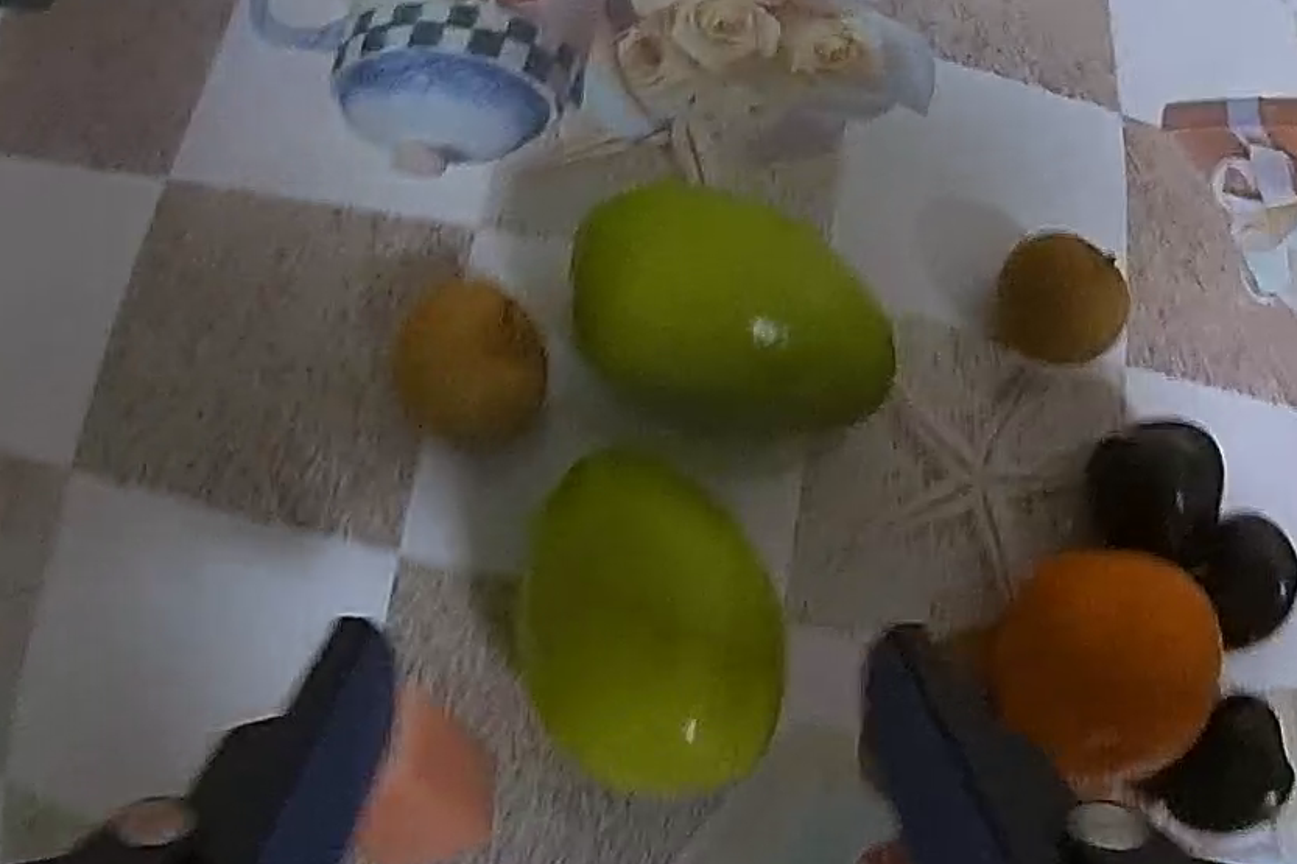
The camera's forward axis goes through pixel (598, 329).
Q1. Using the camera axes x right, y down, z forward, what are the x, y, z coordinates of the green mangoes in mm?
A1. 4, 33, 128

